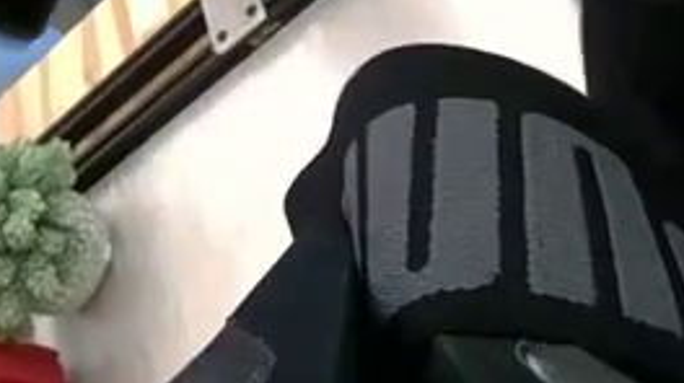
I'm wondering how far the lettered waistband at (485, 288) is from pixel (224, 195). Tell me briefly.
Around 20.5 inches, point to point.

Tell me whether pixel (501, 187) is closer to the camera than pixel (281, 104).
yes

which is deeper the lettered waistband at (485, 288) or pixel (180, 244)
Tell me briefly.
Pixel (180, 244).

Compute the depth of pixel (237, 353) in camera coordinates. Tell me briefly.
It's roughly 2.8 inches from the lens.

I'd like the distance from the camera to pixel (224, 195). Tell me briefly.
Pixel (224, 195) sits about 23.3 inches away.

